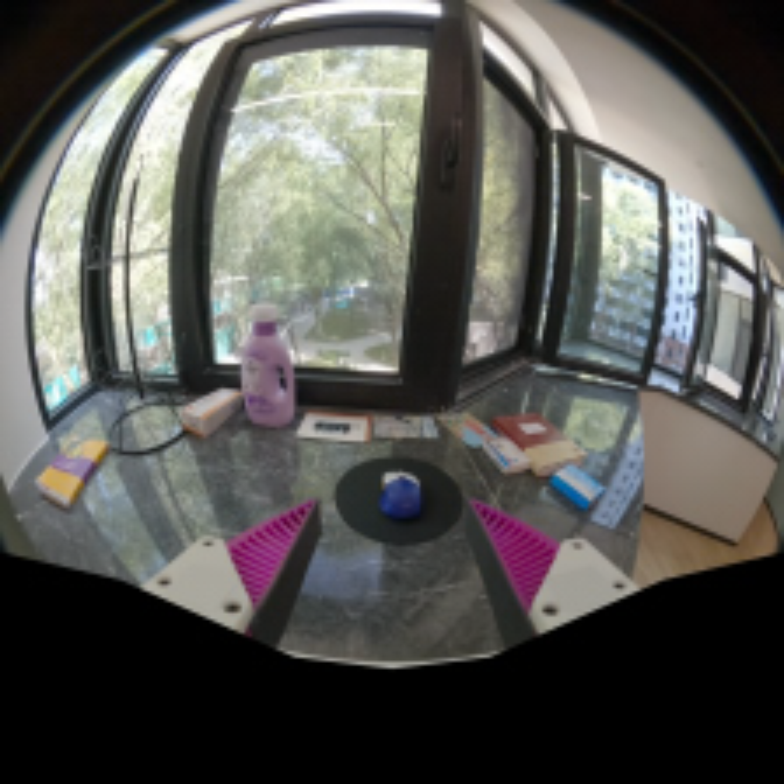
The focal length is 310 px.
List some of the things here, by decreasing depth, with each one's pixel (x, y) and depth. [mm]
- white card: [313, 425], 689 mm
- purple detergent bottle: [264, 355], 598 mm
- white and orange box: [201, 418], 572 mm
- black round mat: [355, 491], 503 mm
- blue and white object: [575, 484], 496 mm
- blue and white object: [400, 491], 445 mm

